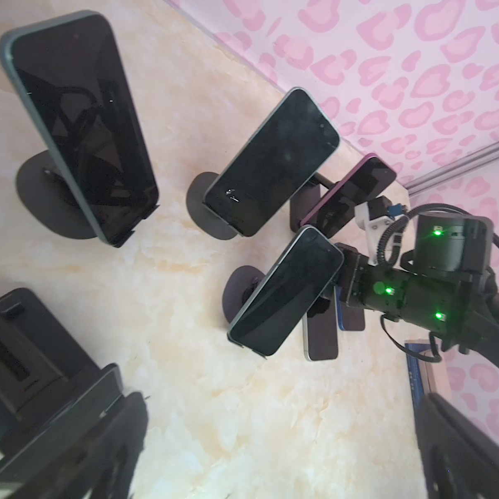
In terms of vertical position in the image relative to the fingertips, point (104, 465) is further down.
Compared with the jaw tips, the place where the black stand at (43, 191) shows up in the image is higher.
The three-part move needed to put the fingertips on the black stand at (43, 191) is 20.6 centimeters left, 2.1 centimeters up and 18.1 centimeters forward.
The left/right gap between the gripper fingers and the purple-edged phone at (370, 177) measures 12.9 centimeters right.
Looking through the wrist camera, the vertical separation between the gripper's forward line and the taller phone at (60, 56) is 10.9 centimeters up.
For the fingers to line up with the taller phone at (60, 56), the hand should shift 12.3 centimeters left.
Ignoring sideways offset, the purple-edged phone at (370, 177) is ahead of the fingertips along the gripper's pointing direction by 32.3 centimeters.
